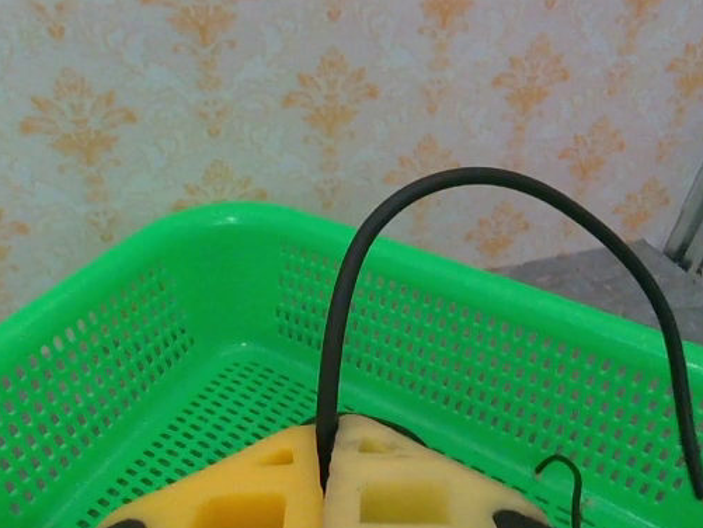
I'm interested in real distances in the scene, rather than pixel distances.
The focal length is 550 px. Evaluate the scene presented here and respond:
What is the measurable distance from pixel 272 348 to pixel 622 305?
10.77 inches

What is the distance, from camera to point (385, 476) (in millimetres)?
73

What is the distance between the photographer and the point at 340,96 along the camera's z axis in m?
0.333

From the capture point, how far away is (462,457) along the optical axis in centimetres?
31.8

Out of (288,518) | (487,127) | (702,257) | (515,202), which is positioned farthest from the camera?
(702,257)

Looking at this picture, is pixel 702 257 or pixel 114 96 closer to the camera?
pixel 114 96

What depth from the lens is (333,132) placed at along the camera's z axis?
1.137 ft

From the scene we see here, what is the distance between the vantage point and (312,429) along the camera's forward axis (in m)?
0.088

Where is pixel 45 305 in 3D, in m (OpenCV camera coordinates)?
(-0.151, 0.020, 0.265)

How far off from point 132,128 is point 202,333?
0.135 metres

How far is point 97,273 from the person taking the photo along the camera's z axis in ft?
0.942

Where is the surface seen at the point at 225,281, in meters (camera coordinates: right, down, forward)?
(-0.080, 0.011, 0.349)

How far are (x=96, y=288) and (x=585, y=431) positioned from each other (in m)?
0.268

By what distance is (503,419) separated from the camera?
0.316 metres

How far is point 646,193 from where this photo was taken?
478mm

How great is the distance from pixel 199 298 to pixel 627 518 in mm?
268

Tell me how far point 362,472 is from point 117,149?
284mm

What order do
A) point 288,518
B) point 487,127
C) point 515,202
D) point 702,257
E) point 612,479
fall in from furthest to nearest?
point 702,257 > point 515,202 > point 487,127 > point 612,479 > point 288,518

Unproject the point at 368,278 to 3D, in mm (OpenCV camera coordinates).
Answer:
(9, 8, 321)

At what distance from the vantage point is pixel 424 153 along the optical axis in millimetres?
380

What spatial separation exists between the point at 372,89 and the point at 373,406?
19.4 centimetres

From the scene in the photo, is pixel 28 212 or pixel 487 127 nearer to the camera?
pixel 28 212

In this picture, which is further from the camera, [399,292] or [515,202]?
[515,202]
